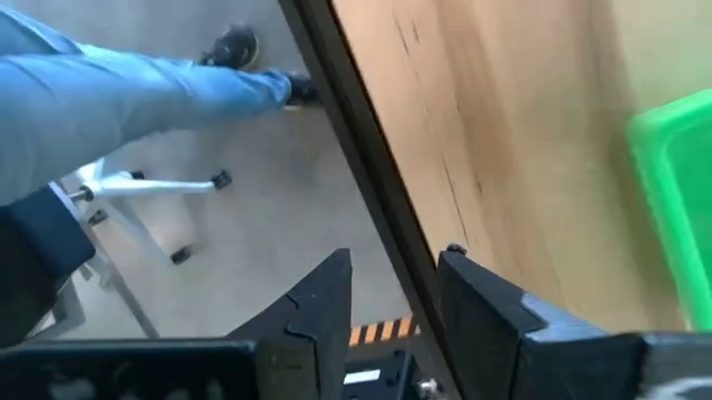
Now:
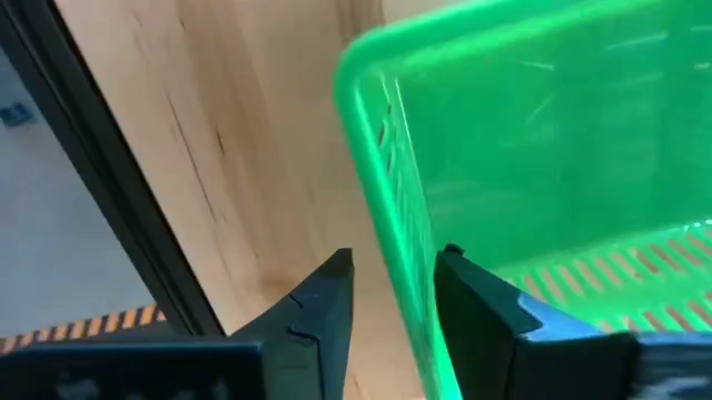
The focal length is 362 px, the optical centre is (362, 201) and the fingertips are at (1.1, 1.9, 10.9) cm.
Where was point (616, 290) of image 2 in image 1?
out of view
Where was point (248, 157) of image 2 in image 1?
[502, 196]
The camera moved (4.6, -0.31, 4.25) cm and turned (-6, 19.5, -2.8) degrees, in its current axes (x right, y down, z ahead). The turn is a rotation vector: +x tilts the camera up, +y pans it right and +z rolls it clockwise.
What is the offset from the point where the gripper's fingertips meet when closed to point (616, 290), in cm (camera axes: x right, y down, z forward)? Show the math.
Match in image 1: out of view, so can't triangulate
Depth ≈ 14.7 cm
Right of the camera ≈ 10.5 cm
Down from the camera ≈ 3.7 cm
From the fingertips = (right, down, depth) - fingertips = (10.5, 3.7, 14.7) - (1.1, 1.9, 10.9) = (9.4, 1.8, 3.8) cm
Between the fingers? no
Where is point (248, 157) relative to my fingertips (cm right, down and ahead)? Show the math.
Match in image 1: (502, 196)
Lens distortion: small
With the camera's turn undone = (502, 196) rotated by (6, -19.5, 2.8) degrees = (374, 163)
Parallax in x = 374 - 248 = 126 px
Pixels from centre = 374 - 362 = 12 px
Depth = (focal length * move right - pixels from centre * move ahead) / parallax = (362 * 4.6 - 12 * 4.25) / 126 = (1665.2 - 51) / 126 = 1614.2 / 126 = 12.8 cm
Right of the camera = (x - centre x) * depth / focal length = (248 - 362) * 12.8 / 362 = -4.0 cm
Down from the camera = (y - centre y) * depth / focal length = (157 - 201) * 12.8 / 362 = -1.6 cm
From the fingertips = (right, down, depth) - fingertips = (-4.0, -1.6, 12.8) - (1.1, 1.9, 10.9) = (-5.1, -3.5, 1.9) cm
Between the fingers? no
